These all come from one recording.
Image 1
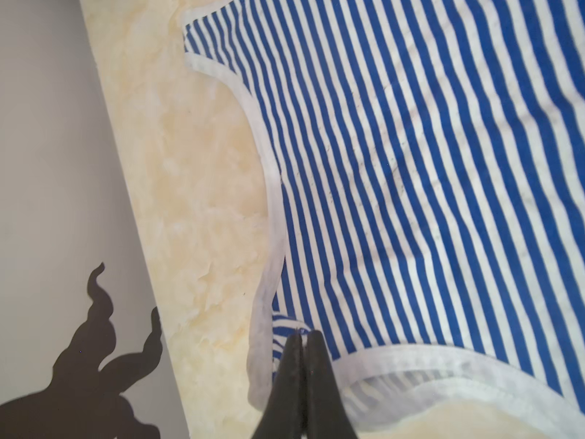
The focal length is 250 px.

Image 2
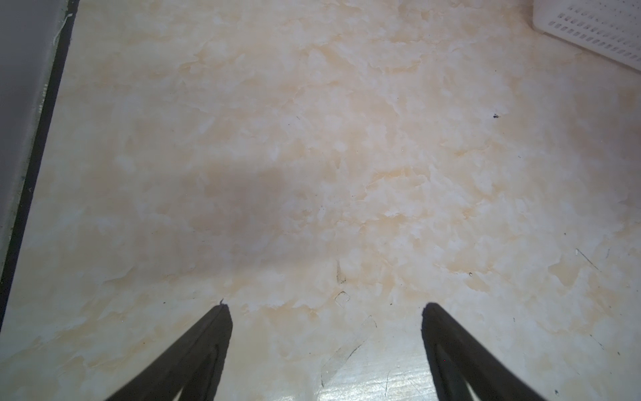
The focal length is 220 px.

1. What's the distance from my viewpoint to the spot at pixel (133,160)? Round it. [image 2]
Measured from the camera, the spot at pixel (133,160) is 9 inches away.
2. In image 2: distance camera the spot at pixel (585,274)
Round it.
Judging by eye, the spot at pixel (585,274) is 10 inches from the camera.
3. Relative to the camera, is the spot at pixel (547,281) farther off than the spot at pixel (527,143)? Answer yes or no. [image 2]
No
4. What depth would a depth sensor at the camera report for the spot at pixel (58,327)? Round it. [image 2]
The spot at pixel (58,327) has a depth from the camera of 7 inches.
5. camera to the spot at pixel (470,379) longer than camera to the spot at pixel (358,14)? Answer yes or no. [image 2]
No
